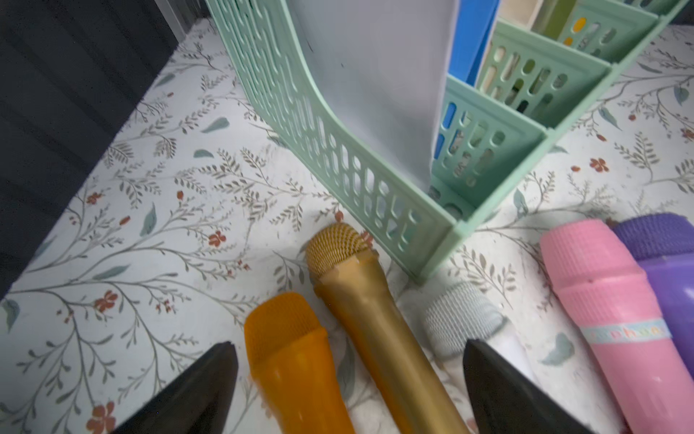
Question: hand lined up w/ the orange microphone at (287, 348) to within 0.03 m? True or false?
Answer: False

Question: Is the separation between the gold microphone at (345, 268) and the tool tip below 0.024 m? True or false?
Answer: False

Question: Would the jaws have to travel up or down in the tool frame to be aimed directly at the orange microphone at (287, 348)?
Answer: Down

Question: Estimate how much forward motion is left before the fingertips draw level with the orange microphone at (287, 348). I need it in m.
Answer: 0.025 m

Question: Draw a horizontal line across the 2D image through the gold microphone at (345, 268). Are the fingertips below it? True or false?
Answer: True

